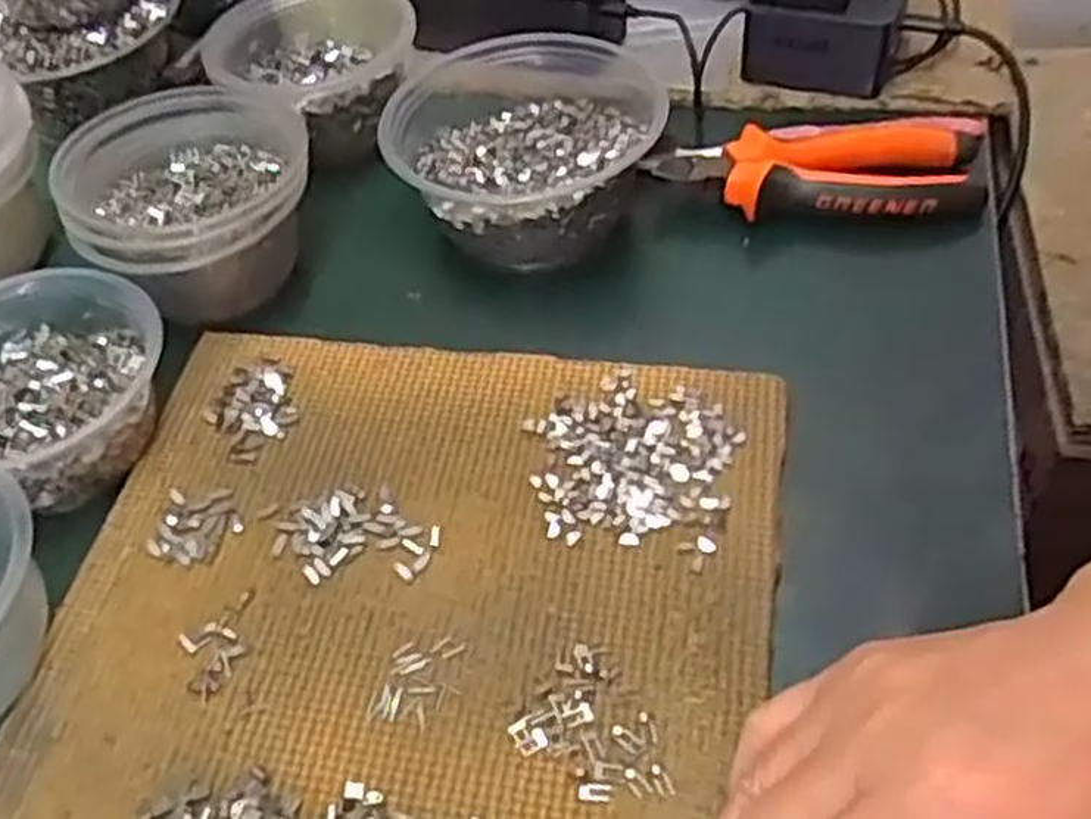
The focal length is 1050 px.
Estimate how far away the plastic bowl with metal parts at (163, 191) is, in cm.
51.4
